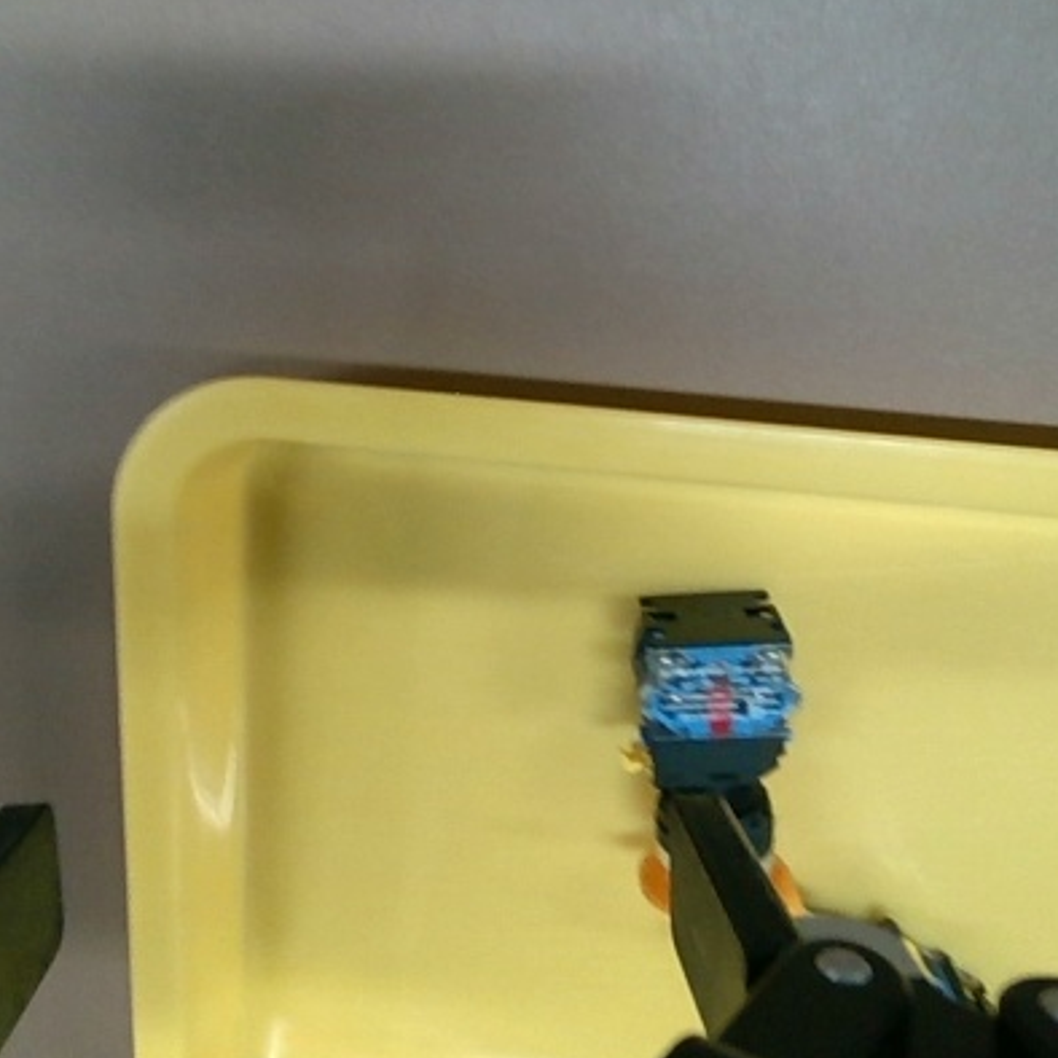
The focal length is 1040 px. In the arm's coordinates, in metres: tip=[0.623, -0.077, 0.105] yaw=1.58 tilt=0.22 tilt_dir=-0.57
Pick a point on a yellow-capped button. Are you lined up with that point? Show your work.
Yellow-capped button: at (715, 683)
Spot straight below the gripper: (437, 546)
Error right in the image ≈ 0.068 m
Error up in the image ≈ -0.023 m
Image right, in the arm's axes = (cos(yaw), sin(yaw)) = (cos(1.58), sin(1.58)) = (-0.009, 1.000)
Image up, in the arm's axes = (-sin(yaw), cos(yaw)) = (-1.000, -0.009)
Move = error right * image right + error up * image up = 0.068 * (-0.009, 1.000) + (-0.023) * (-1.000, -0.009) = (0.022, 0.068) m
Goal = tip + move = (0.623, -0.077) + (0.022, 0.068) = (0.645, -0.009) m
Distance to move = sqrt(0.022^2 + 0.068^2) = 0.071 m
Lined up (within 0.02 m)? 0.071 >= 0.02, so no
